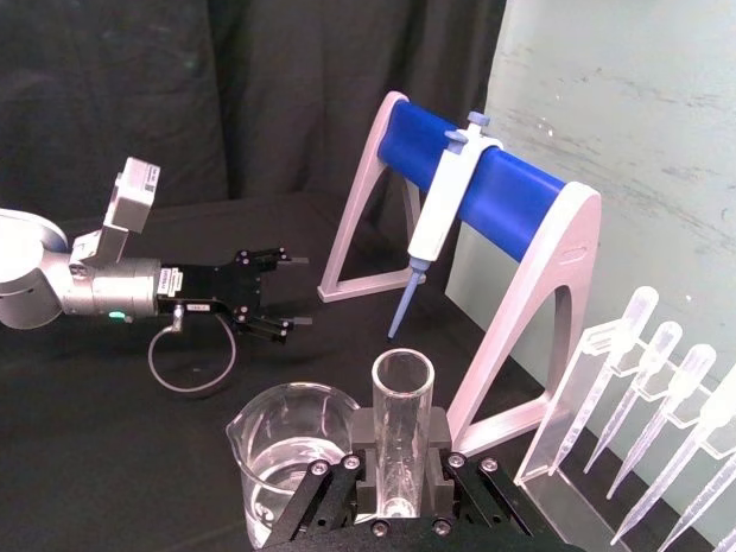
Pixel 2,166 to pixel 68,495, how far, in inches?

22.0 inches

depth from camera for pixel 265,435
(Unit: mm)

367 millimetres

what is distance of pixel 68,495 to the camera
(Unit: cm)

38.7 centimetres

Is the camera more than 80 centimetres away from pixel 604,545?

nope

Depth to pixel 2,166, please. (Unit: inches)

27.6 inches

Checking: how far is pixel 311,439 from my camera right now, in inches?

15.6 inches

